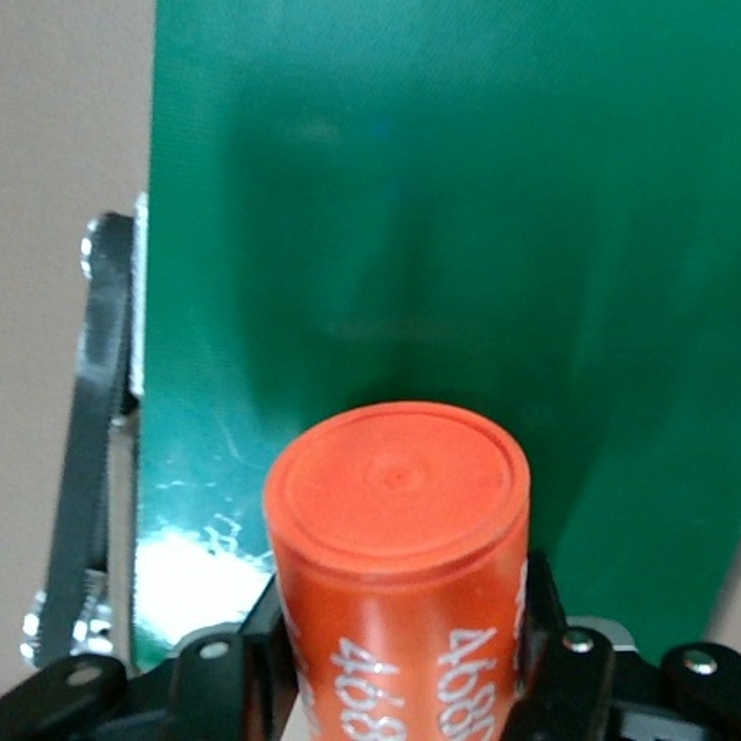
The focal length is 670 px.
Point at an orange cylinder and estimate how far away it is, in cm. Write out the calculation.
Location: (396, 505)
Edge pixels: (278, 571), (524, 571)
Apparent size = 524 - 278 = 246 px
Actual size: about 4.2 cm
Distance from the camera = focal length * actual size / apparent size = 670 * 4.2 / 246 = 11.4 cm
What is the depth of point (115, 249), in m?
0.17
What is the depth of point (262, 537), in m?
0.17
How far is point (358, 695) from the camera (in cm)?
11.2
